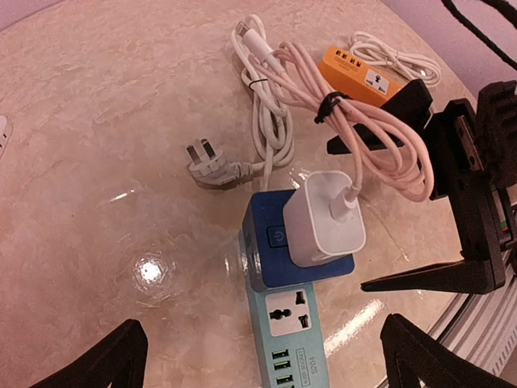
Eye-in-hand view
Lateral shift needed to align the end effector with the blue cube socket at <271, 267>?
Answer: 6 millimetres to the right
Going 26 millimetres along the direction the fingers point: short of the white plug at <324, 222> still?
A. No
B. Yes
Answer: B. Yes
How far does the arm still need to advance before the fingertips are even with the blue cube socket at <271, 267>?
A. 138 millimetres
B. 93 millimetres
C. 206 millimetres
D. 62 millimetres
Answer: D. 62 millimetres
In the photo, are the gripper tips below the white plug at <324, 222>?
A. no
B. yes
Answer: B. yes
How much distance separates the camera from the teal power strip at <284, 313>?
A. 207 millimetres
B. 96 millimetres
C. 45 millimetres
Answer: A. 207 millimetres
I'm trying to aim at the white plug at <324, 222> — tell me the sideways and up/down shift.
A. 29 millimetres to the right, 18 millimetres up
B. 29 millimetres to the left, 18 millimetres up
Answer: A. 29 millimetres to the right, 18 millimetres up
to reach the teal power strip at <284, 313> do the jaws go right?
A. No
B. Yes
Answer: B. Yes
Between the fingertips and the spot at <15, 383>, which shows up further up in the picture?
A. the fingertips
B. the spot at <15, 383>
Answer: A. the fingertips
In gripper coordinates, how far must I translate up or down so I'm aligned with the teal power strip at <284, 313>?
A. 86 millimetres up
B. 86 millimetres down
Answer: B. 86 millimetres down
